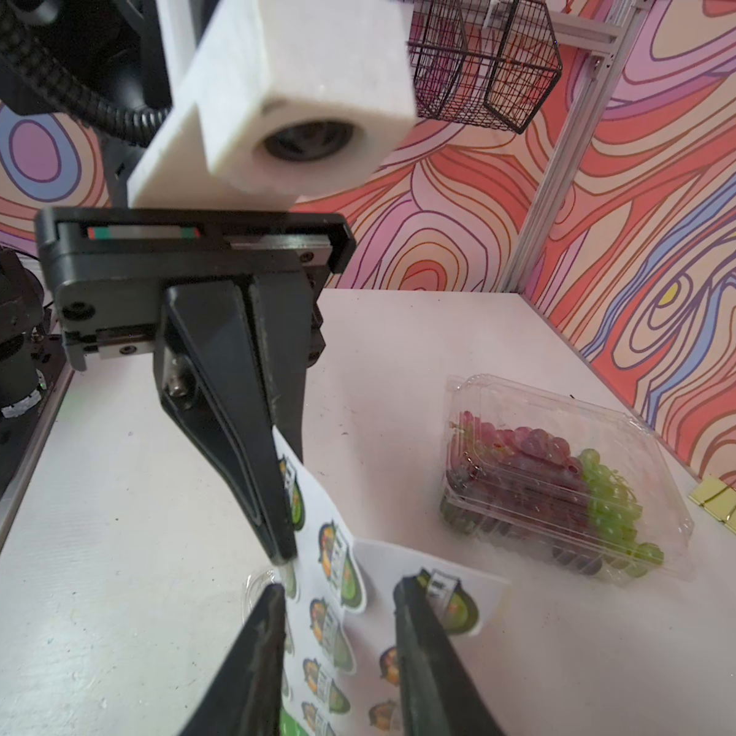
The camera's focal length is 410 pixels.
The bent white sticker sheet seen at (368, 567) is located 0.9 centimeters from the end effector's fingertips.
